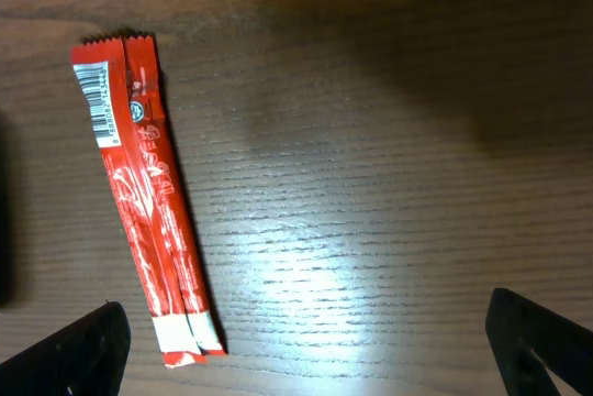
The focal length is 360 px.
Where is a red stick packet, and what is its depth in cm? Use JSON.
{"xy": [115, 64], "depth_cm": 13.6}
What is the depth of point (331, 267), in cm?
16.2
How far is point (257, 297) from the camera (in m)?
0.17
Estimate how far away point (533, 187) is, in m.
0.14
